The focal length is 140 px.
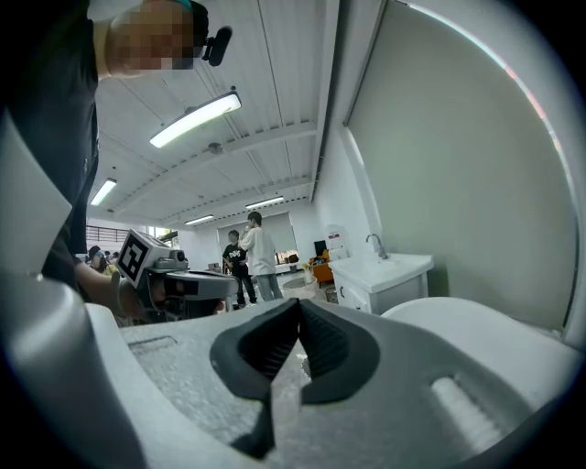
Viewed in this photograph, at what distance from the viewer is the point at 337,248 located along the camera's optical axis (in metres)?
2.566

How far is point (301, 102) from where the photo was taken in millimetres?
1551

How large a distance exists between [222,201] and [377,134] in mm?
4234

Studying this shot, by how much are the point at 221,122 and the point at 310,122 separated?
1376mm

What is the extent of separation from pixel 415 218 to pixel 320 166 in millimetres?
2815

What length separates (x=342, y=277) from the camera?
122.4 cm

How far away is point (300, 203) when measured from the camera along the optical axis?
514.1 centimetres

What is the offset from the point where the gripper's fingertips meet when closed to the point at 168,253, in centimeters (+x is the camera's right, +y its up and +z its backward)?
(-21.7, 1.3, -8.3)

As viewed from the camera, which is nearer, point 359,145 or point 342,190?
point 359,145

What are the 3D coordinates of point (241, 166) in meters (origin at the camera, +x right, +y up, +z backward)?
(-1.192, 1.389, -2.736)

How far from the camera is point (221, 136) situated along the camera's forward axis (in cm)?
180.7

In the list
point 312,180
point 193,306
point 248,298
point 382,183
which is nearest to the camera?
point 193,306

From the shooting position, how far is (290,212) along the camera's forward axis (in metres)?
5.130

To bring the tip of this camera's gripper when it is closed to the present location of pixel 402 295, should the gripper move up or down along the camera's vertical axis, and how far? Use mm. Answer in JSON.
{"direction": "down", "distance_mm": 370}

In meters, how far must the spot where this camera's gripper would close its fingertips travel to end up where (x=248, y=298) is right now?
3.532

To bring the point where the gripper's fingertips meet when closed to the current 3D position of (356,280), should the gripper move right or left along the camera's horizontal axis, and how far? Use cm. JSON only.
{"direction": "right", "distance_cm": 41.2}

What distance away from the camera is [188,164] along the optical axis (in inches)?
77.17

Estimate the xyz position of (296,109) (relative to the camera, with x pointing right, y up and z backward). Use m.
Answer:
(0.000, 1.785, -1.666)

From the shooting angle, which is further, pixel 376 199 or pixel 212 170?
pixel 212 170

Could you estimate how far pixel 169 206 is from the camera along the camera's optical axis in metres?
3.328

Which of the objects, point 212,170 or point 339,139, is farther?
point 212,170

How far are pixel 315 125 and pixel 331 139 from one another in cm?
34.7

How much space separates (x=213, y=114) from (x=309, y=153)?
216.0 centimetres

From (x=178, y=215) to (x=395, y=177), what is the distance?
5.810m

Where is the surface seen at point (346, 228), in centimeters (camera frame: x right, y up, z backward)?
(87.7, 2.9, -233.2)

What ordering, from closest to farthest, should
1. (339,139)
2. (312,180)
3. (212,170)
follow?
(339,139) → (212,170) → (312,180)

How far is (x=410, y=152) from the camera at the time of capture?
81.9cm
